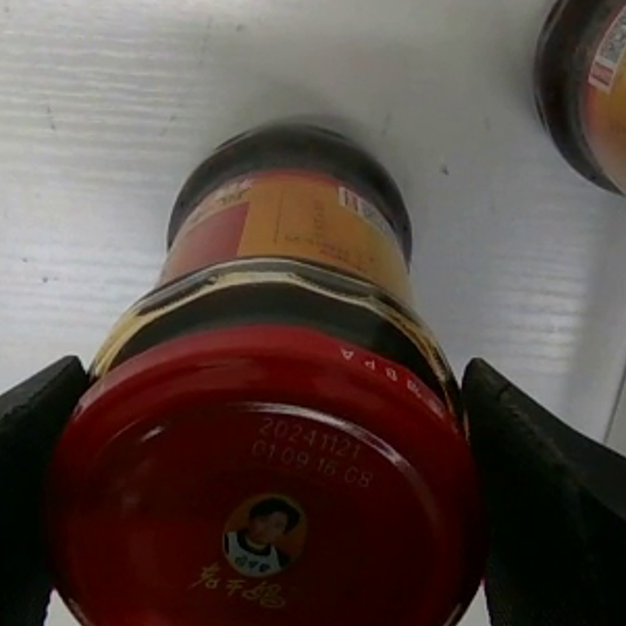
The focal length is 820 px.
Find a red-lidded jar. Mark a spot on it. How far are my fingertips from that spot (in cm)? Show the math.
Where the fingertips would meet: pixel (270, 371), depth ≈ 14.9 cm
Red-lidded jar: pixel (265, 523), depth ≈ 11.1 cm
Forward = object depth - fingertip depth = 11.1 - 14.9 = -3.8 cm
Right of the fingertips ≈ 0.1 cm
Down from the fingertips ≈ 1.7 cm
Total distance = √(forward² + right² + down²) = √((-3.8)² + 0.1² + 1.7²) = 4.2 cm
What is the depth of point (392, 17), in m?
0.215
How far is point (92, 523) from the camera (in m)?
0.114
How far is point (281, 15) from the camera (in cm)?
21.5
